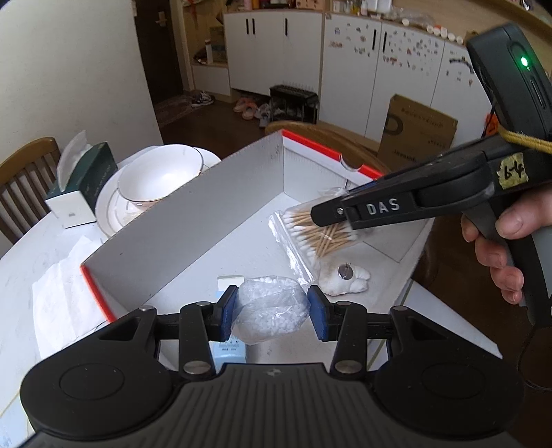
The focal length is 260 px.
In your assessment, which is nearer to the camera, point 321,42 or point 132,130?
point 132,130

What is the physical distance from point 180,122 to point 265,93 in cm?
85.3

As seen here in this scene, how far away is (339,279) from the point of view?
0.871 ft

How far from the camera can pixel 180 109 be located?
2.370 m

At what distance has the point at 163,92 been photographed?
8.118 feet

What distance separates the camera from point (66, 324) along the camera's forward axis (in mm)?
244

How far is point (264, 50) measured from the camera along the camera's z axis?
1.744 metres

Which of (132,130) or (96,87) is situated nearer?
(96,87)

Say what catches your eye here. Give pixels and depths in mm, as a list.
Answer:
- pale blue packet (228, 350): 212 mm
- metal pin (347, 277): 265 mm
- tissue box (81, 179): 321 mm
- paper napkin (64, 286): 278 mm
- white bowl (160, 174): 328 mm

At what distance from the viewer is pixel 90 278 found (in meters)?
0.179

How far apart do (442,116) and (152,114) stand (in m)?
1.604

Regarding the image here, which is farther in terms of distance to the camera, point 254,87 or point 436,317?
point 254,87

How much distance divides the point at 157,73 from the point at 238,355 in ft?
9.951

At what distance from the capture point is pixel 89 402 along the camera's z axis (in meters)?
0.037

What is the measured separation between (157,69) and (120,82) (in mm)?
1877

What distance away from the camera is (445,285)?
1.107 metres

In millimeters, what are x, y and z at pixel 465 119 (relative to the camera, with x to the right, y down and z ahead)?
(1173, -675, 1148)

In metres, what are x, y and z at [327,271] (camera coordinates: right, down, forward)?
(0.059, 0.045, 0.273)
